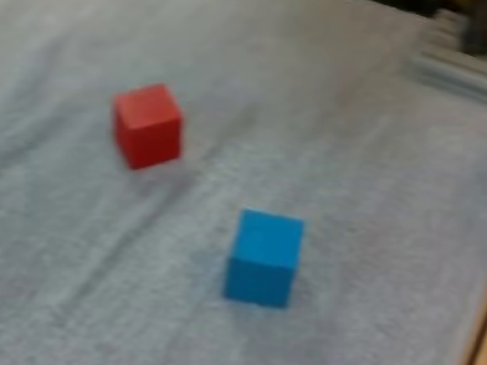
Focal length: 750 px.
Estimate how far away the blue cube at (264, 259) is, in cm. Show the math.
Physical span: about 5.7 cm
Edges: (255, 304), (273, 215)
Span in pixels = sqrt((273 - 255)^2 + (304 - 215)^2) = 91 px
Distance from the camera = focal length * physical span / span in pixels = 750 * 5.7 / 91 = 47.0 cm
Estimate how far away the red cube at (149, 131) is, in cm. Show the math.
Physical span: about 5.6 cm
Edges: (139, 90), (158, 163)
Span in pixels = sqrt((158 - 139)^2 + (163 - 90)^2) = 75 px
Distance from the camera = focal length * physical span / span in pixels = 750 * 5.6 / 75 = 56.0 cm
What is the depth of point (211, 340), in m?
0.463
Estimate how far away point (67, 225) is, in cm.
52.9
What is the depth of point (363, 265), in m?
0.506
